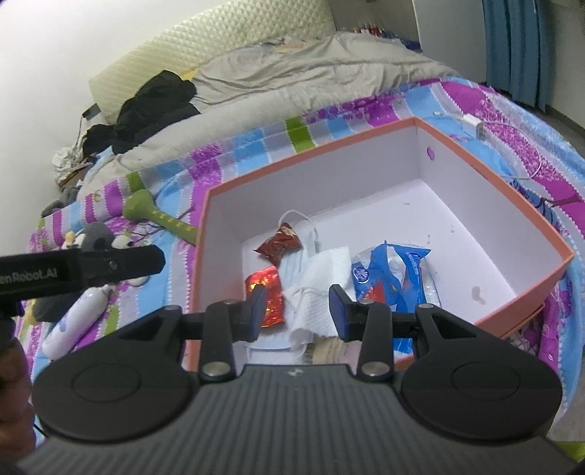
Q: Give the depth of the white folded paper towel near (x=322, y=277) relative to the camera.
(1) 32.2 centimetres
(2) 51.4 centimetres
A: (1) 32.2 centimetres
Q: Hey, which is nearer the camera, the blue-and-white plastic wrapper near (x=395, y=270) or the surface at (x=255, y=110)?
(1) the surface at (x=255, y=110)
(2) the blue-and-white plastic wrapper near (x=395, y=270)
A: (2) the blue-and-white plastic wrapper near (x=395, y=270)
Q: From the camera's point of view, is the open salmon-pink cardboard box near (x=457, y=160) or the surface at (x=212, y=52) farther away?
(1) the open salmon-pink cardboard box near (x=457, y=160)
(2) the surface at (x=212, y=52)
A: (2) the surface at (x=212, y=52)
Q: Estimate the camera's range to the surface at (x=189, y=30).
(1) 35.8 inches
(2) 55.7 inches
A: (2) 55.7 inches
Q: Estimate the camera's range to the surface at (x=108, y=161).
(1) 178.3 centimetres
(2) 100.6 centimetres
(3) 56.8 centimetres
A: (2) 100.6 centimetres
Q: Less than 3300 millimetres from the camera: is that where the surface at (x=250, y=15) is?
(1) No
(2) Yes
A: (2) Yes
